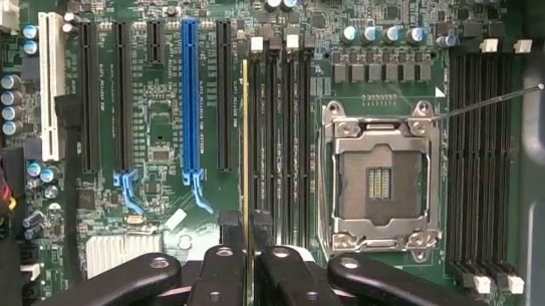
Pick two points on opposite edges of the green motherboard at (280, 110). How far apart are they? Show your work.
Actual size ≈ 26.6 cm
Opposite edges: (22, 118), (453, 106)
Apparent size = √((453 - 22)² + (118 - 106)²) = 431 px
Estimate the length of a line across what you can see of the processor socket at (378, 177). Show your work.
Actual size ≈ 8.3 cm
Opposite edges: (378, 117), (378, 251)
Apparent size = 251 - 117 = 134 px
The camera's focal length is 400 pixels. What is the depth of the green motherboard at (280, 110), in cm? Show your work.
Distance = focal length · actual size / apparent size = 400 · 26.6 / 431 = 24.7 cm
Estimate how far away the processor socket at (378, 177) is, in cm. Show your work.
Distance = focal length · actual size / apparent size = 400 · 8.3 / 134 = 24.8 cm
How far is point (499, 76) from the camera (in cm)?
24.3
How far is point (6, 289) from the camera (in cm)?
20.8
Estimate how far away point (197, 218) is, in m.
0.246
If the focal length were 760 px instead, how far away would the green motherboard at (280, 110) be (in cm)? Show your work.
Distance = focal length · actual size / apparent size = 760 · 26.6 / 431 = 46.9 cm
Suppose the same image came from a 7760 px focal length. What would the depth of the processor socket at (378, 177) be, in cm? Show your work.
Distance = focal length · actual size / apparent size = 7760 · 8.3 / 134 = 480.7 cm
